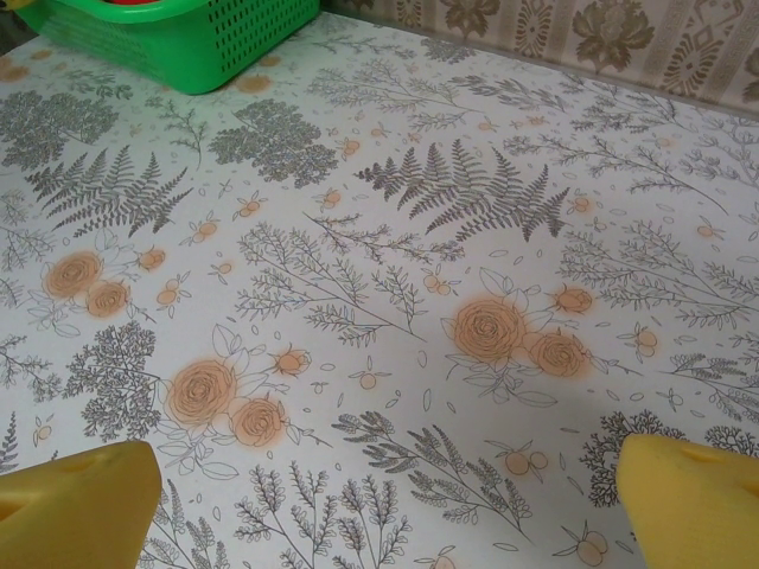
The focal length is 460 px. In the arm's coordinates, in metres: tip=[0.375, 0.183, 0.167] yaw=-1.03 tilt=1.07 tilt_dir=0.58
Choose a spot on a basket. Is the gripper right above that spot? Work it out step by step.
Basket: at (187, 44)
Spot straight below the gripper: (412, 550)
Error right in the image ≈ -0.166 m
Error up in the image ≈ 0.367 m
Image right, in the arm's axes = (cos(yaw), sin(yaw)) = (cos(-1.03), sin(-1.03)) = (0.515, -0.857)
Image up, in the arm's axes = (-sin(yaw), cos(yaw)) = (0.857, 0.515)
Move = error right × image right + error up × image up = -0.166 × (0.515, -0.857) + 0.367 × (0.857, 0.515) = (0.229, 0.331) m
Target = tip + move = (0.375, 0.183) + (0.229, 0.331) = (0.604, 0.514) m
Length of the move = √(0.229² + 0.331²) = 0.402 m
Lined up (within 0.02 m)? 0.402 ≥ 0.02, so no
